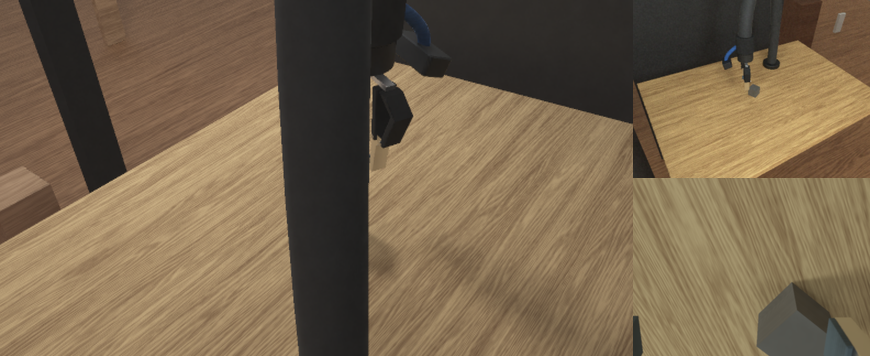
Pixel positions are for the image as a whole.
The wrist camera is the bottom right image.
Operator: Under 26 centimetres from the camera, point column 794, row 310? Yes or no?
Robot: yes
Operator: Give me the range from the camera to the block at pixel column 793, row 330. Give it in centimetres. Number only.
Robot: 16.3
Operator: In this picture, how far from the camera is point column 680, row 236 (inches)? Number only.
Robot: 7.2
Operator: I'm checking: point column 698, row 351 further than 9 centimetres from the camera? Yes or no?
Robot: yes
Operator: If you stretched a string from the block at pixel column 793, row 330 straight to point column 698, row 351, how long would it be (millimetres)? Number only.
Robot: 100
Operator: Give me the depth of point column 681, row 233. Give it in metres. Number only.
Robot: 0.181
